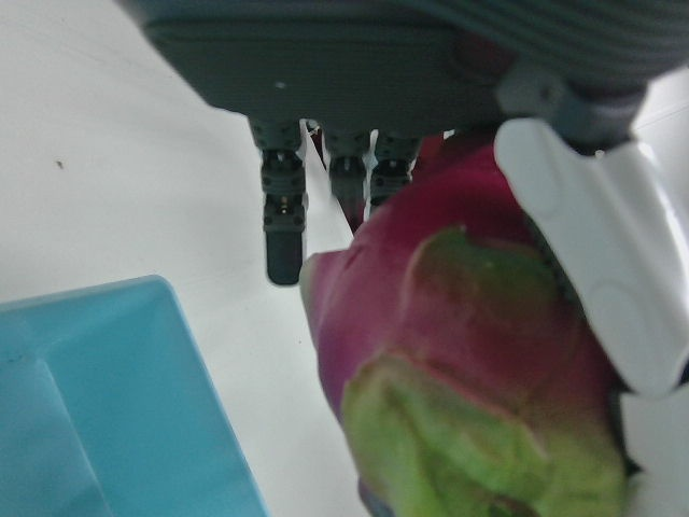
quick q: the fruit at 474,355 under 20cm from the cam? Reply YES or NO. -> YES
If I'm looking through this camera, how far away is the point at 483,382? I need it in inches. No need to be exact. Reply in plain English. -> The point at 483,382 lies at roughly 3in from the camera.
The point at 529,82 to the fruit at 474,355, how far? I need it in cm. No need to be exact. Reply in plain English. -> The distance from the point at 529,82 to the fruit at 474,355 is 4cm.
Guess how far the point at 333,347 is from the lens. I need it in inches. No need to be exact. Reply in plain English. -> Relative to the camera, the point at 333,347 sits at a depth of 4in.
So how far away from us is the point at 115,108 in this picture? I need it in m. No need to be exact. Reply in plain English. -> The point at 115,108 has a depth from the camera of 0.45m.
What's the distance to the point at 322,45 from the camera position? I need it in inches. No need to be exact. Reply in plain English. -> The estimated depth of the point at 322,45 from the camera is 3in.
